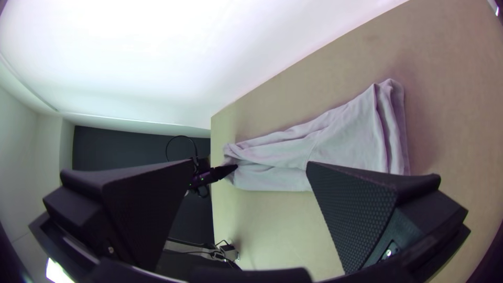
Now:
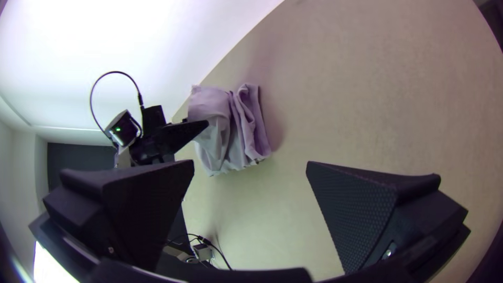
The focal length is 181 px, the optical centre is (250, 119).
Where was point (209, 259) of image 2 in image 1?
[234, 260]
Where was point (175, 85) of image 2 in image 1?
[220, 91]
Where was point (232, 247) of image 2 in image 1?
[262, 255]
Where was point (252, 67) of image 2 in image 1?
[311, 96]
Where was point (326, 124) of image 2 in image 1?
hidden
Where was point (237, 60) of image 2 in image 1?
[294, 82]
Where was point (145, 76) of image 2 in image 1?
[189, 81]
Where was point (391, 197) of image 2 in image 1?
on the gripper
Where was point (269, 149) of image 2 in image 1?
hidden
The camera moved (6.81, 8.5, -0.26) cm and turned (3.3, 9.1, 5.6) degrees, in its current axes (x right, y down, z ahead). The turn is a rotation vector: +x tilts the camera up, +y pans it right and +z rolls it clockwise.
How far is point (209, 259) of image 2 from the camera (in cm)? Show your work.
In image 1: (234, 260)
Lens distortion: too large to triangulate
Estimated depth ≈ 57.9 cm
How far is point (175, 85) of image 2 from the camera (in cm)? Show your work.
In image 1: (220, 91)
Lens distortion: too large to triangulate
Estimated depth ≈ 68.7 cm
